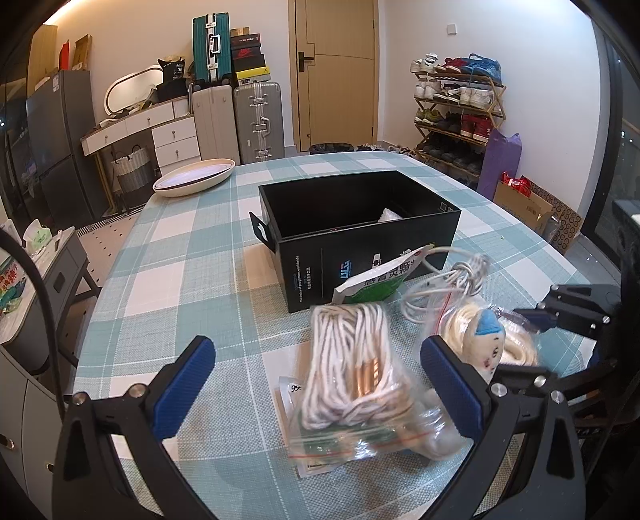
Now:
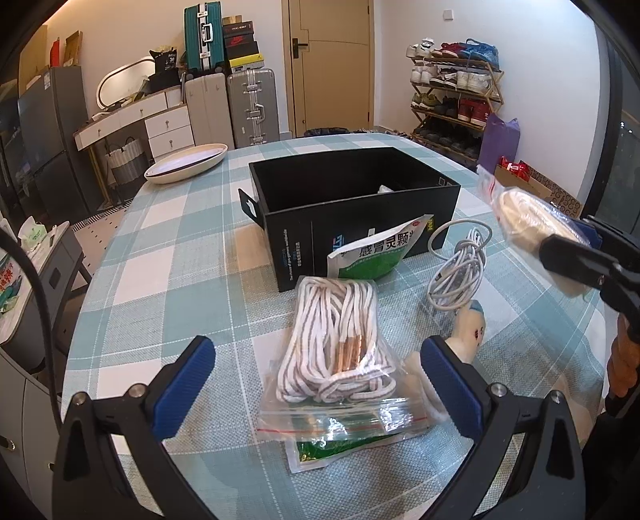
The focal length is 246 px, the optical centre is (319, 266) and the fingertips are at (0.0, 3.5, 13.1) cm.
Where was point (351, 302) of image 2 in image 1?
[363, 326]
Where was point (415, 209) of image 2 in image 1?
[417, 233]
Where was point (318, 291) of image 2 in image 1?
[330, 319]
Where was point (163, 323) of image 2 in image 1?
[175, 336]
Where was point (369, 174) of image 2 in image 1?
[374, 197]
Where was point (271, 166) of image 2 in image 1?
[282, 190]
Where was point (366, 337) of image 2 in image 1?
[381, 359]
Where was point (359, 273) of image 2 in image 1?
[367, 297]
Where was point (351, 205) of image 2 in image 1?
[359, 232]
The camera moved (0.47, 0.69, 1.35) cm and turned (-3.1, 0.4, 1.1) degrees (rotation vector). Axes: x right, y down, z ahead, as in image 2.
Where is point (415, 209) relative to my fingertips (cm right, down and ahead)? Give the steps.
In image 1: (417, 233)
Lens distortion: too large to triangulate
Depth ≈ 19.0 cm
Right of the camera ≈ 8.0 cm
Down from the camera ≈ -4.7 cm
From the fingertips = (right, down, depth) − fingertips = (8.0, -4.7, 19.0) − (0.0, 3.5, 13.1) = (8.0, -8.2, 5.9) cm
Between the fingers? no
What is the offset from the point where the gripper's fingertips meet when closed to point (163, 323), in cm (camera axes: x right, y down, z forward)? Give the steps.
In image 1: (175, 336)
Lens distortion: too large to triangulate
Depth ≈ 17.5 cm
Right of the camera ≈ -13.2 cm
Down from the camera ≈ 4.8 cm
From the fingertips = (right, down, depth) − fingertips = (-13.2, 4.8, 17.5) − (0.0, 3.5, 13.1) = (-13.2, 1.3, 4.4) cm
Between the fingers? no
